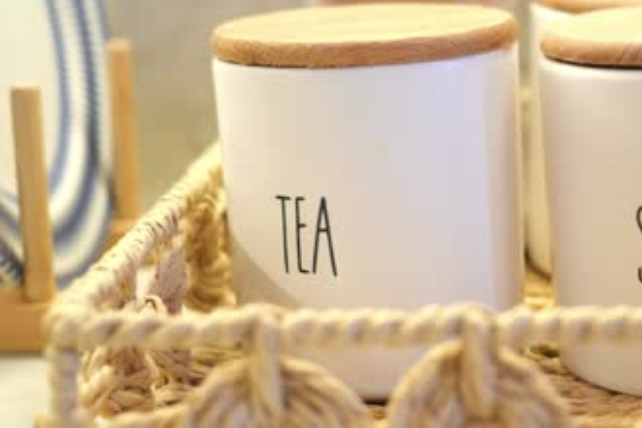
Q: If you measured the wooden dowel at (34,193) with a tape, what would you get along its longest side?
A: about 8.6 centimetres
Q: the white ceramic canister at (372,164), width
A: about 9.7 centimetres
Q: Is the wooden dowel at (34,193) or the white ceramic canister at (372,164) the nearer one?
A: the white ceramic canister
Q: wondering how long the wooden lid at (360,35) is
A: about 10.0 centimetres
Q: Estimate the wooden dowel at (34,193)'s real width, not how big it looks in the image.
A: about 1.1 centimetres
